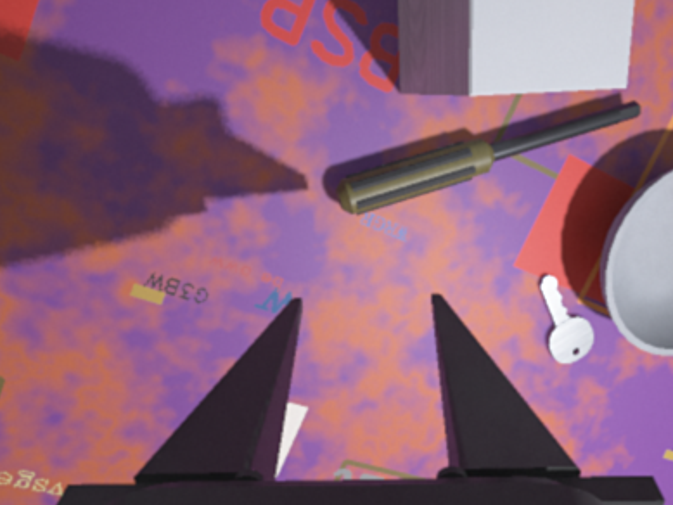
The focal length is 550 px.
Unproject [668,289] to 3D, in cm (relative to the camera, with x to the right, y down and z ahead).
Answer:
(15.8, 1.8, 25.4)

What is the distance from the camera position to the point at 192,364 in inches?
8.80

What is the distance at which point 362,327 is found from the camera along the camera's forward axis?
0.23 m

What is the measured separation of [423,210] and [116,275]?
0.12m

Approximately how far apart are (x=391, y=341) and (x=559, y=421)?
0.10 m

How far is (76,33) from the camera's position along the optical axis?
0.18 metres

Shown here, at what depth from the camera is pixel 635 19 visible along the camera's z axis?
0.717 ft

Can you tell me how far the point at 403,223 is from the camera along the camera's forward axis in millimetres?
224

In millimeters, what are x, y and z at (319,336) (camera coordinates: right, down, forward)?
(-7, 35, 231)

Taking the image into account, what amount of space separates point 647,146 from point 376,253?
13.0 centimetres

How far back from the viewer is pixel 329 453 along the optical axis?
0.811ft

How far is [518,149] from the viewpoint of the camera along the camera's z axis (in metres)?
0.21

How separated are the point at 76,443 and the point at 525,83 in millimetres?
209

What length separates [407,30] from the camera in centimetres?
19.2
